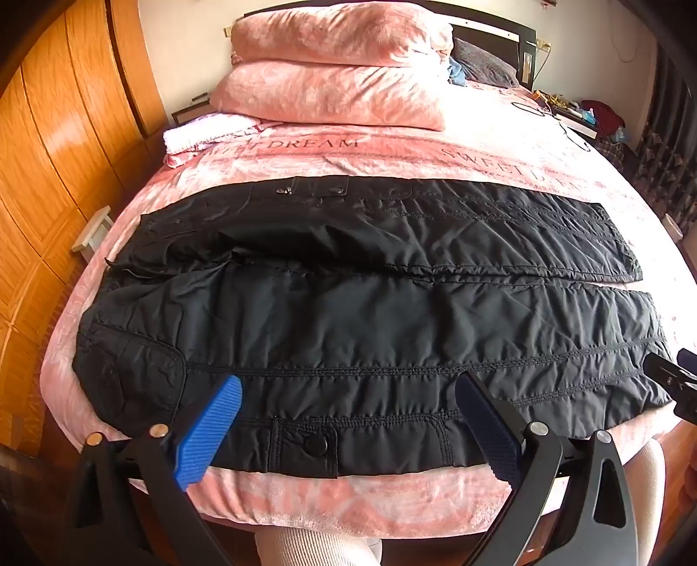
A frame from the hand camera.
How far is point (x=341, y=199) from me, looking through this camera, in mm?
~354 mm

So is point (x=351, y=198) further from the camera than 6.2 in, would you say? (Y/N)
Y

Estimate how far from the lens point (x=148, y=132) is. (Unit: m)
~1.29 m

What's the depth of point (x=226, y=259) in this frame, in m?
~0.29 m

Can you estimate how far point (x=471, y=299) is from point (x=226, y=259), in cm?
~28 cm

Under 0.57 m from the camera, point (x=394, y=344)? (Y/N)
Y

